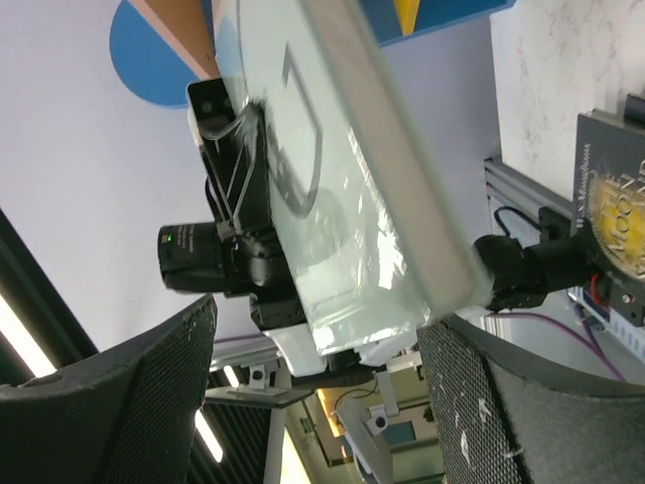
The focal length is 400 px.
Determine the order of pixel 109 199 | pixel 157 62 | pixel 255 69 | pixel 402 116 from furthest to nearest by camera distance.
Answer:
pixel 109 199 → pixel 157 62 → pixel 255 69 → pixel 402 116

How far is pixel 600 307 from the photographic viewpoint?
1.562ft

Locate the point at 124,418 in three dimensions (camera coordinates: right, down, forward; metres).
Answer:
(-0.036, 0.032, 0.072)

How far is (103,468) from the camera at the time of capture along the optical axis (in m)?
0.067

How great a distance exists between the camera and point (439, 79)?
2.185 feet

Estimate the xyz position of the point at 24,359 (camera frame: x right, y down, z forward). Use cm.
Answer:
(-144.3, 56.8, 190.0)

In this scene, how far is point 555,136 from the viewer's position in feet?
1.587

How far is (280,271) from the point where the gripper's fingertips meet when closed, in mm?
195

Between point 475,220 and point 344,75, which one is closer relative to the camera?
point 344,75

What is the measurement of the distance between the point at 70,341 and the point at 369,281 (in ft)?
8.497

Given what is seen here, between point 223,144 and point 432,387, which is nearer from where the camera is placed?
point 432,387

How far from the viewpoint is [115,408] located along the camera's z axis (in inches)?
2.69

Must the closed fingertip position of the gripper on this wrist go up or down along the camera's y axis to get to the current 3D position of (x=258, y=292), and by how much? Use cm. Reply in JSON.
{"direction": "down", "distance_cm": 2.6}

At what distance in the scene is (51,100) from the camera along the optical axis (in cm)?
66.6

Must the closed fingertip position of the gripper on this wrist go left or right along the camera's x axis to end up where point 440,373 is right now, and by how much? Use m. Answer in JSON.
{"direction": "right", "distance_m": 0.035}

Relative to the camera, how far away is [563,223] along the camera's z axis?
0.497 metres

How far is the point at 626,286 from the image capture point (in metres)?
0.373

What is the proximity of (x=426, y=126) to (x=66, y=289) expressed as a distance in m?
0.808

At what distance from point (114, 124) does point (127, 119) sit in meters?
0.026

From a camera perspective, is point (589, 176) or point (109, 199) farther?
point (109, 199)

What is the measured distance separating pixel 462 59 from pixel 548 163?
250 millimetres

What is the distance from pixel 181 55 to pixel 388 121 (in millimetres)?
414

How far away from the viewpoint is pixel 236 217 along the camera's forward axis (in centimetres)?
23.9

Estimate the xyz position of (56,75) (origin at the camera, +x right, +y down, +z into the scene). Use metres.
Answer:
(-0.439, -0.280, 0.649)

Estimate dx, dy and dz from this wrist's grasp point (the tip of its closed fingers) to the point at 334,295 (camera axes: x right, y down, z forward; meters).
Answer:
(0.007, 0.000, 0.002)

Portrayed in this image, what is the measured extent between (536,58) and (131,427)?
57.2 centimetres

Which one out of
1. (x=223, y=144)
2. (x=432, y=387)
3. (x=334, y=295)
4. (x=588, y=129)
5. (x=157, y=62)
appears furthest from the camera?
(x=157, y=62)
